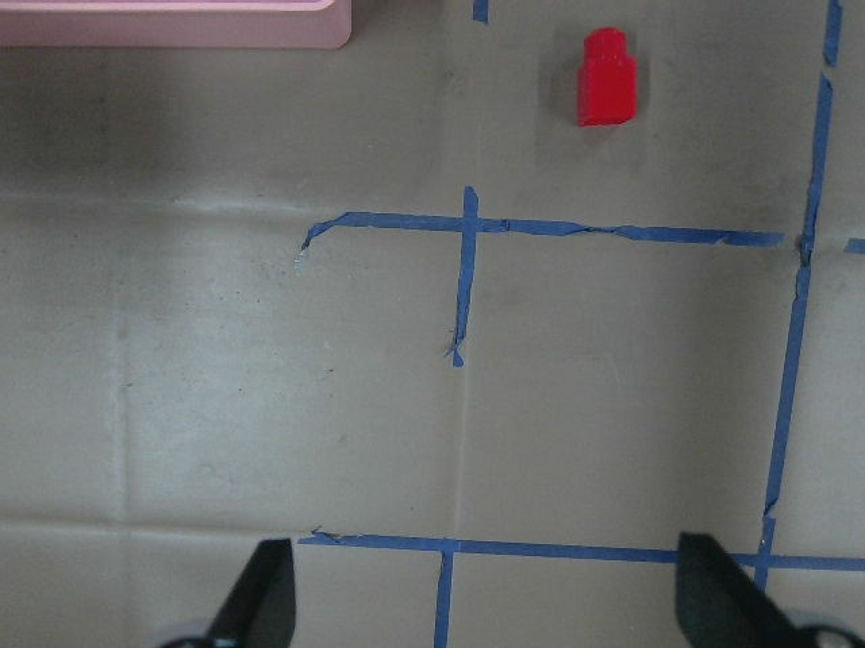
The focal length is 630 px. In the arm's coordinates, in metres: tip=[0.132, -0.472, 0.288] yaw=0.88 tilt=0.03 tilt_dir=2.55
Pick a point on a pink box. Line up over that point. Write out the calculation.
Pink box: at (58, 23)
Going straight down, the gripper lands at: (454, 371)
Offset right in the picture ~ -0.227 m
Offset up in the picture ~ 0.224 m
Picture right, in the arm's axes = (cos(yaw), sin(yaw)) = (cos(0.88), sin(0.88)) = (0.637, 0.771)
Picture up, in the arm's axes = (-sin(yaw), cos(yaw)) = (-0.771, 0.637)
Move = offset right * picture right + offset up * picture up = -0.227 * (0.637, 0.771) + 0.224 * (-0.771, 0.637) = (-0.317, -0.032) m
New position = tip + move = (0.132, -0.472) + (-0.317, -0.032) = (-0.185, -0.504) m
Length of the move = sqrt((-0.317)**2 + (-0.032)**2) = 0.319 m
Already lined up (within 0.02 m)? 0.319 >= 0.02, so no
